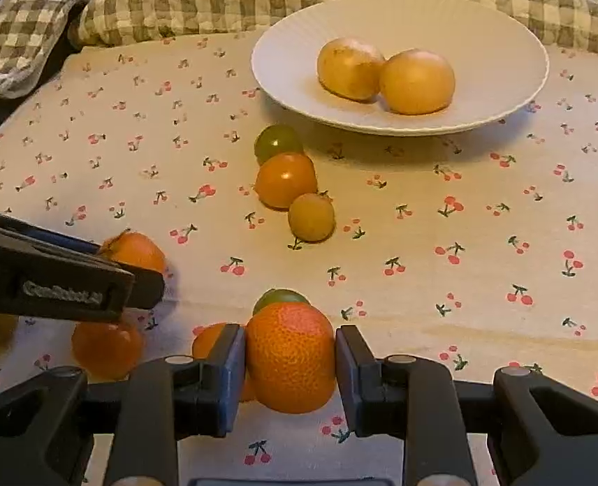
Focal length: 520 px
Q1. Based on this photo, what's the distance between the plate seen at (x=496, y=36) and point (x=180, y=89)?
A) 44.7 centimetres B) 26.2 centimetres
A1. B

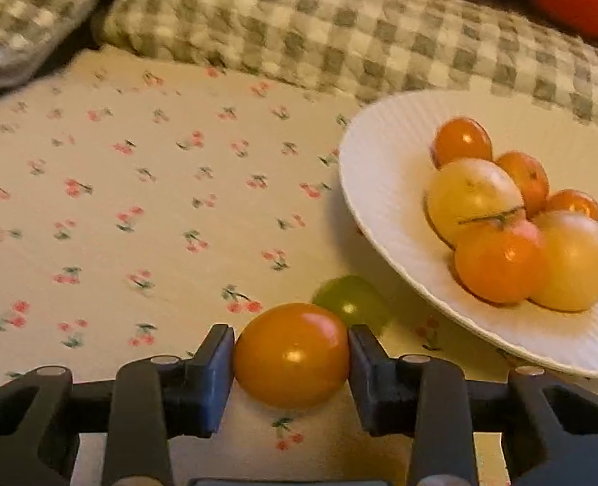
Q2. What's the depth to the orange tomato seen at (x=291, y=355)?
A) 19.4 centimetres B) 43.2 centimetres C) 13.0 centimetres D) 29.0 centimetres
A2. C

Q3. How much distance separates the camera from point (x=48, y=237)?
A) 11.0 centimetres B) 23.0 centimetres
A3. B

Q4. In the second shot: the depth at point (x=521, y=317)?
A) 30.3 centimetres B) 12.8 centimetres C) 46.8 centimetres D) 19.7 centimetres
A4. D

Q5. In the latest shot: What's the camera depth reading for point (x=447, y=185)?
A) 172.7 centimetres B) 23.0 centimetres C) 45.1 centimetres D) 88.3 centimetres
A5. B

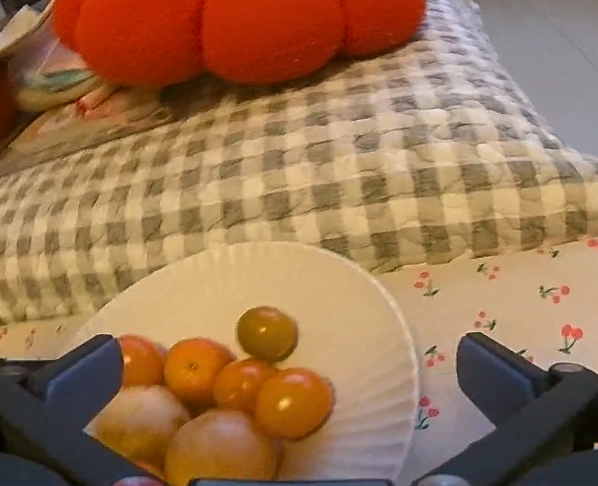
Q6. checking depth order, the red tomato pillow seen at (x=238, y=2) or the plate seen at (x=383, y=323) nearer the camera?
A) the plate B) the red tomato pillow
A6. A

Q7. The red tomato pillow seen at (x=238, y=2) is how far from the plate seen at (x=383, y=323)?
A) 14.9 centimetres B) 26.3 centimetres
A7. B

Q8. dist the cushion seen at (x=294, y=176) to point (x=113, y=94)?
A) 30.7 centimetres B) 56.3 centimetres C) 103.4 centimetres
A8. A

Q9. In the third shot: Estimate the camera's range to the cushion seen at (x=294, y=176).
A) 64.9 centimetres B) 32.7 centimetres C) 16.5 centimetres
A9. B

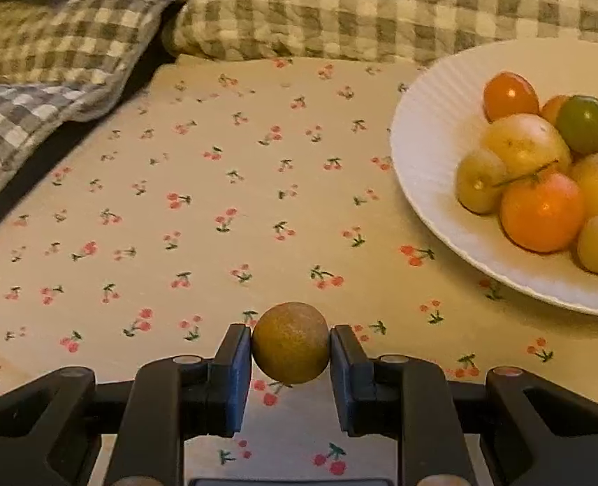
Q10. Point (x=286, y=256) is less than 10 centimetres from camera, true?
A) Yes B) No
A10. B

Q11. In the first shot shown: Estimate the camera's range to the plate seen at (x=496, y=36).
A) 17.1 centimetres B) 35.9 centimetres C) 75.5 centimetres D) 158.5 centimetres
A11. B

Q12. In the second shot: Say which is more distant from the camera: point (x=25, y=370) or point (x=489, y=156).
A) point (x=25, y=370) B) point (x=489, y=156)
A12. B

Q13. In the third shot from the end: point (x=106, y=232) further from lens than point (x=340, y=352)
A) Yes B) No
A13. A

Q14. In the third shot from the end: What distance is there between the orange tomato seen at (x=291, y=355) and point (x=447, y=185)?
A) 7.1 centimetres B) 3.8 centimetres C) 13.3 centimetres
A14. C

